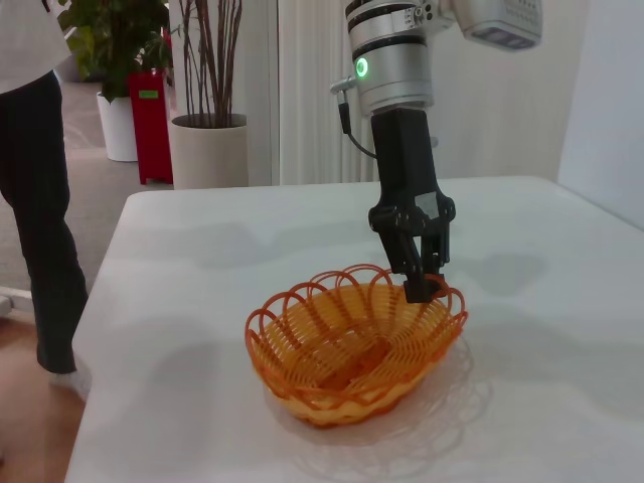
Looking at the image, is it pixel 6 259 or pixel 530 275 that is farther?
pixel 6 259

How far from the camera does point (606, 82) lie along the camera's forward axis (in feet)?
2.55

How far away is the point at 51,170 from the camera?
1271 millimetres

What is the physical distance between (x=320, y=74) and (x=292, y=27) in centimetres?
13.7

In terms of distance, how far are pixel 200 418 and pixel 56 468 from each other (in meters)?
1.09

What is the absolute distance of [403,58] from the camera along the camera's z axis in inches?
15.93

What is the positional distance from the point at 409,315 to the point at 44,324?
125.7cm

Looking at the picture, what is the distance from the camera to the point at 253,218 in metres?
0.73

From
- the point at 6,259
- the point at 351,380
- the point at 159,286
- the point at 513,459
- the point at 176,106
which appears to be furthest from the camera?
the point at 176,106

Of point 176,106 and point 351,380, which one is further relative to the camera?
point 176,106

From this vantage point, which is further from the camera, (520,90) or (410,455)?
(520,90)

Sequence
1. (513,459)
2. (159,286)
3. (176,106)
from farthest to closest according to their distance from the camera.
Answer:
(176,106) > (159,286) > (513,459)

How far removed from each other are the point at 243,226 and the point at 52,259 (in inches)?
32.78

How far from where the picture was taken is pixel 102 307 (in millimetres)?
518

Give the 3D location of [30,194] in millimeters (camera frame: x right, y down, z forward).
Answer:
(-613, -99, 1266)

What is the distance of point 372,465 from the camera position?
0.35m

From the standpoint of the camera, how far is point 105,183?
292.5 centimetres

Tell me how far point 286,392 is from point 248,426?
44 millimetres

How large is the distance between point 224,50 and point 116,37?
4.061 ft

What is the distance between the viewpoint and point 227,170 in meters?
2.24

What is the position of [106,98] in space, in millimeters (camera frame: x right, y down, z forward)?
(-1143, -745, 3158)

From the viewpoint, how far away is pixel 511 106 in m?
1.09

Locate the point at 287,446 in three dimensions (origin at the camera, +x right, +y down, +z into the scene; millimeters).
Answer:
(-24, 120, 360)
